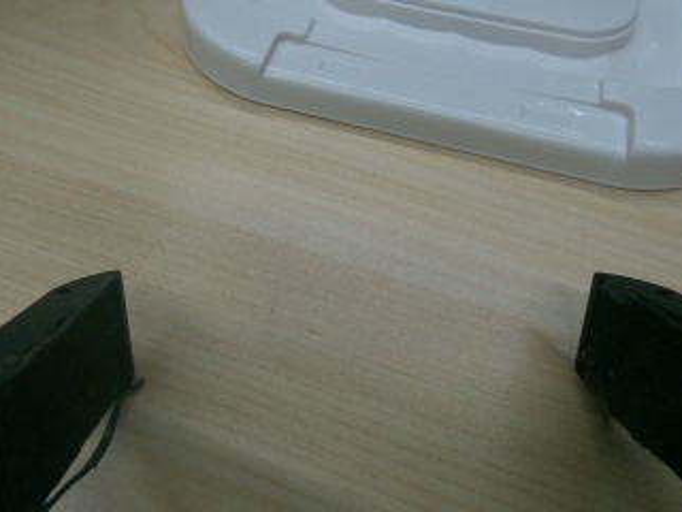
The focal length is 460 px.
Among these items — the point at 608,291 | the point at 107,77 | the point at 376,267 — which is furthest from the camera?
the point at 107,77

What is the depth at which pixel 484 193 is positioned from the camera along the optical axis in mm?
120

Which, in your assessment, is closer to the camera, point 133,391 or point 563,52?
point 133,391

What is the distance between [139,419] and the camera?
8.9 cm

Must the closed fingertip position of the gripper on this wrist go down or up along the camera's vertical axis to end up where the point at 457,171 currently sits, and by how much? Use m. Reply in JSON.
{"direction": "up", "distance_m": 0.031}

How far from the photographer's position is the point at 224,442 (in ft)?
0.29

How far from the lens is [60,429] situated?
0.06 m

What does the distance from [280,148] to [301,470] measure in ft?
0.26

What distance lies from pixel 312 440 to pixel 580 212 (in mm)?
86

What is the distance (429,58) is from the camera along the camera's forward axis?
0.428 feet

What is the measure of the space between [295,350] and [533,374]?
0.165ft

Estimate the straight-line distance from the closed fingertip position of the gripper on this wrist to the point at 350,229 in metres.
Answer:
0.01

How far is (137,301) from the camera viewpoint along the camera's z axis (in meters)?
0.10

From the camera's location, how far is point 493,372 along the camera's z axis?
0.10 metres

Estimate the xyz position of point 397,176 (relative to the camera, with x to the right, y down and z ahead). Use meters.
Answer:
(0.014, -0.021, 0.121)

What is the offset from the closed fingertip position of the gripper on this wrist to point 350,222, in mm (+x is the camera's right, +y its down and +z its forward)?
(0, -17, 1)

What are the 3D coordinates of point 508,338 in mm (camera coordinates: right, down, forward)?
(36, 18, 102)

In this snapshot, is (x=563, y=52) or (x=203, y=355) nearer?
(x=203, y=355)

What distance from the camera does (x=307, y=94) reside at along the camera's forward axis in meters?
0.12

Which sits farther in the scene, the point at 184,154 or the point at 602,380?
the point at 184,154

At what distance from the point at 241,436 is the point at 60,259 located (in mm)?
60

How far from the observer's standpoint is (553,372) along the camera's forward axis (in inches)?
3.92

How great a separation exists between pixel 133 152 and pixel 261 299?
5.5cm

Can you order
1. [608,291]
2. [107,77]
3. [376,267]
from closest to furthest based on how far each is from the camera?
[608,291] < [376,267] < [107,77]

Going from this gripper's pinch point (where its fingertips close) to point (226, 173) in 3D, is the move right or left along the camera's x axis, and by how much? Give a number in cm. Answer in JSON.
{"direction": "left", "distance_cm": 3.1}

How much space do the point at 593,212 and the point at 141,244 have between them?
11.1 cm

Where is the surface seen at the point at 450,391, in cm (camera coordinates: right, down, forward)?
(2.2, 2.8, 9.6)
